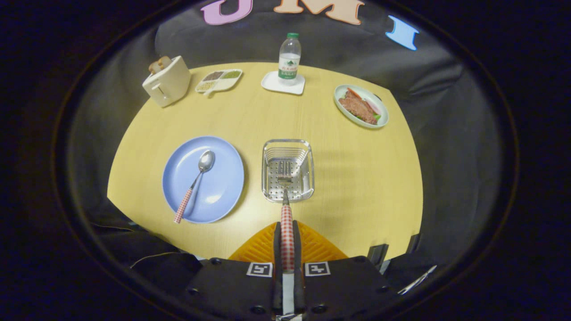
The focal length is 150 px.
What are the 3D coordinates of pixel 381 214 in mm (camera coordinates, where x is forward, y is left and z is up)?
(292, -234, -139)

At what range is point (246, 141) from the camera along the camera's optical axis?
0.336 metres

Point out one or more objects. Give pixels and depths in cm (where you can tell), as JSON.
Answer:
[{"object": "wire cutlery holder", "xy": [288, 170]}, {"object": "clear water bottle", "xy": [290, 58]}, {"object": "round yellow desk", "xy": [250, 116], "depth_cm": 36.4}, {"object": "blue plate", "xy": [223, 178], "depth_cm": 29.4}, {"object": "spoon", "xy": [195, 183], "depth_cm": 27.7}, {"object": "cream toaster", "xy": [167, 81]}]

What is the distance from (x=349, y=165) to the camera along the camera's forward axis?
0.335 m

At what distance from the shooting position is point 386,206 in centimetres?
30.1

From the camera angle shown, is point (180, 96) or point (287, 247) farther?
point (180, 96)

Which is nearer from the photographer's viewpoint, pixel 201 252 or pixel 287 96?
pixel 201 252

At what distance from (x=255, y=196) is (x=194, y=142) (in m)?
0.210

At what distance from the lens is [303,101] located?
397 mm

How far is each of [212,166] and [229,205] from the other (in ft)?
0.363

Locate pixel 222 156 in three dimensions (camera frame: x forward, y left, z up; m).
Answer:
(0.307, 0.147, 0.026)

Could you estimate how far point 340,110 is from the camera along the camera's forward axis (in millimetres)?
396

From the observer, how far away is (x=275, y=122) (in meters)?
0.362

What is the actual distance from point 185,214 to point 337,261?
320 mm

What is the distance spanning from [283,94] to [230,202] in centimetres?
37.7

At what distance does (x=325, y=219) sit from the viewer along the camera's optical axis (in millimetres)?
282

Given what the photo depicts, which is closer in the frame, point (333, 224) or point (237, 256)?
point (237, 256)

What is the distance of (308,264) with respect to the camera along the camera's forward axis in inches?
2.60
